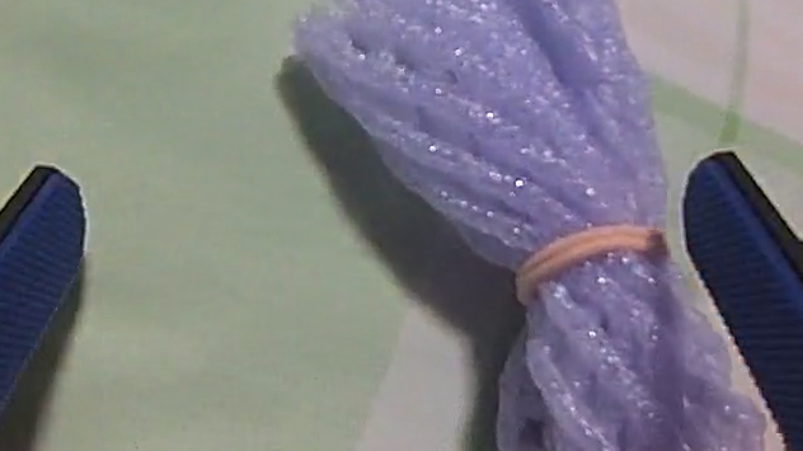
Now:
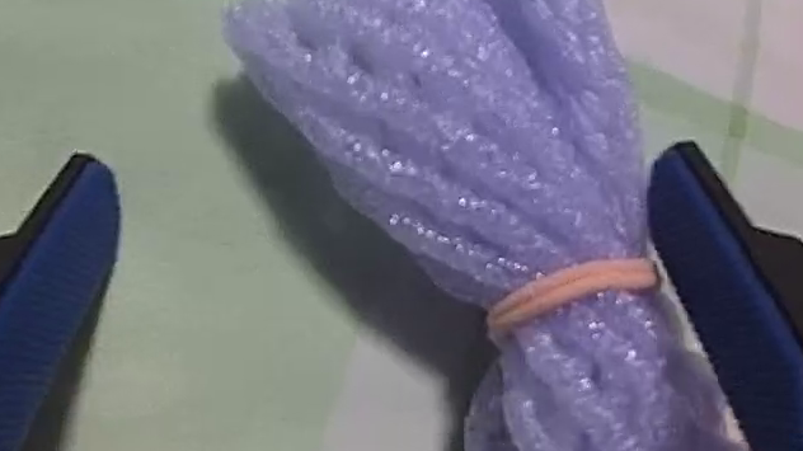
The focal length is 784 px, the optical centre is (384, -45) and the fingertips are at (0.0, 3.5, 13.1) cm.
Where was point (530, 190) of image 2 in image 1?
[547, 164]
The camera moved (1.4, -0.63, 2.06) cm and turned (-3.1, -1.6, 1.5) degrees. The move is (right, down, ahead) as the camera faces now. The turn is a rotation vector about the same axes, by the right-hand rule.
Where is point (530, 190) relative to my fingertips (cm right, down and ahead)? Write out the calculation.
In image 1: (547, 164)
Lens distortion: small
Without the rotation = (547, 164) rotated by (3.1, 1.6, -1.5) degrees = (573, 116)
Shift in y = 116 - 190 = -74 px
Pixels from centre = 116 - (-45) = 161 px
Depth = (focal length * move down - pixels from centre * move ahead) / shift = (784 * (-0.63) - 161 * 2.06) / (-74) = (-493.92 - 331.66) / (-74) = -825.58 / (-74) = 11.2 cm
Right of the camera: about 2.2 cm
Down from the camera: about 3.5 cm
From the fingertips = (right, down, depth) - fingertips = (2.2, 3.5, 11.2) - (0.0, 3.5, 13.1) = (2.2, 0.0, -1.9) cm
Between the fingers? maybe
